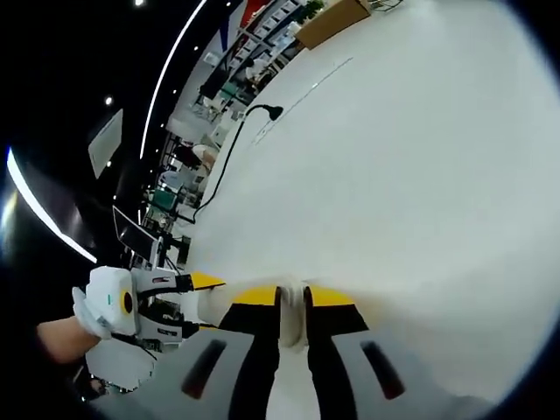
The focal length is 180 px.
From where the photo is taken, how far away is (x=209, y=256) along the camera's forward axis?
372 mm

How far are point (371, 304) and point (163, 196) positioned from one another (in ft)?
6.653

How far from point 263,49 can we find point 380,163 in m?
5.625

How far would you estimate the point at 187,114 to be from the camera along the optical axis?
4.866 m

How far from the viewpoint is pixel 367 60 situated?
8.00 inches

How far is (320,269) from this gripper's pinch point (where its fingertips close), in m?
0.019

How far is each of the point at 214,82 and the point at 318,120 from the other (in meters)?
4.236

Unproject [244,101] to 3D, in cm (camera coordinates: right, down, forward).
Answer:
(-107.0, -245.5, 383.2)

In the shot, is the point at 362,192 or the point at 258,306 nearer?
the point at 258,306

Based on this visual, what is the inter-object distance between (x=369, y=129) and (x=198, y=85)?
6.519 m

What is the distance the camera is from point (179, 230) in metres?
1.850

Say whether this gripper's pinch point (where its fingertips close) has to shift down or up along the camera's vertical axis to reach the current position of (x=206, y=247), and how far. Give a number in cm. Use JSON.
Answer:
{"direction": "down", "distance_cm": 4.9}

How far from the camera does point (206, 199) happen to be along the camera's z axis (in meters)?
0.641

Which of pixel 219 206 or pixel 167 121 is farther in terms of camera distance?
pixel 167 121

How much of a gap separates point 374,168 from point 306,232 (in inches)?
3.29

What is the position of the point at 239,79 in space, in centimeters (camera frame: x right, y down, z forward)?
(-148.2, -371.7, 440.5)

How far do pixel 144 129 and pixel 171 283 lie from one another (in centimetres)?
564.8

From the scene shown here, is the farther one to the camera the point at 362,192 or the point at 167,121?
the point at 167,121

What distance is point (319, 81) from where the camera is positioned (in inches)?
11.83

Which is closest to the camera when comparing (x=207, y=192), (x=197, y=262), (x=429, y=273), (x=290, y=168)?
(x=429, y=273)

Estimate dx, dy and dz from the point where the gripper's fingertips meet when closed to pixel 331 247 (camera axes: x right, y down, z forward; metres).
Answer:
(0.022, -0.022, 0.014)

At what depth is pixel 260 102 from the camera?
0.654 metres

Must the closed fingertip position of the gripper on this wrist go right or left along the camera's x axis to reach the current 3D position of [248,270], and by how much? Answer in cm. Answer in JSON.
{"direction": "left", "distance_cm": 6.3}

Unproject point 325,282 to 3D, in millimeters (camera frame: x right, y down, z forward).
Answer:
(28, 59, 131)

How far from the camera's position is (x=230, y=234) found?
319 mm

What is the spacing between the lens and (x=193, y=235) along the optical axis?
61.7 cm

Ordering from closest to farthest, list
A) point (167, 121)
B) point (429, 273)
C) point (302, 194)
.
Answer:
1. point (429, 273)
2. point (302, 194)
3. point (167, 121)
